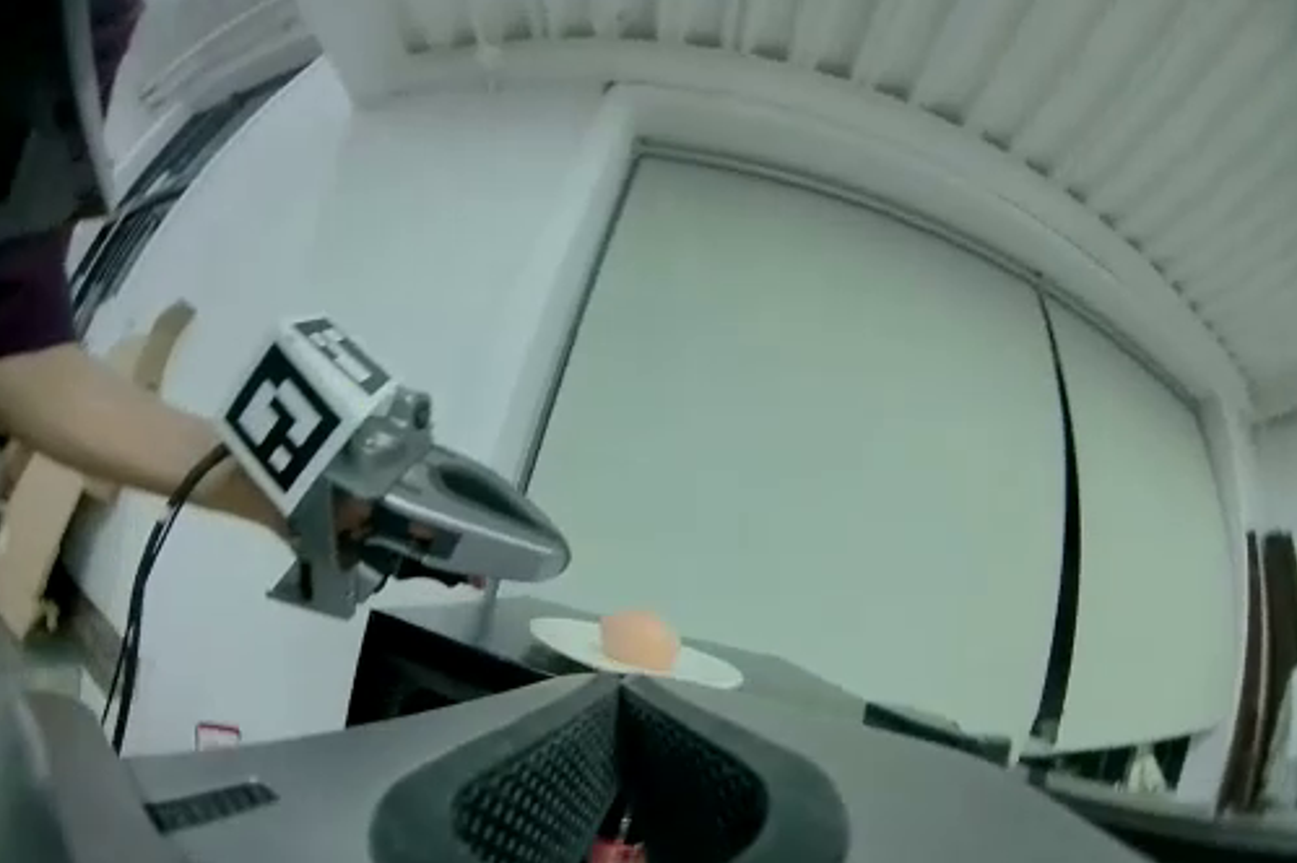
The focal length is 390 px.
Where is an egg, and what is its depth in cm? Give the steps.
Pixel: (640, 638)
Edges: (602, 628), (679, 650)
Apparent size = sqrt((679 - 602)^2 + (650 - 628)^2) = 80 px
Actual size ≈ 5.2 cm
Distance from the camera = focal length * actual size / apparent size = 390 * 5.2 / 80 = 25.4 cm
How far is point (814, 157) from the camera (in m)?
1.067
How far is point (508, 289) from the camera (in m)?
0.812
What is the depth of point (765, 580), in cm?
86.6
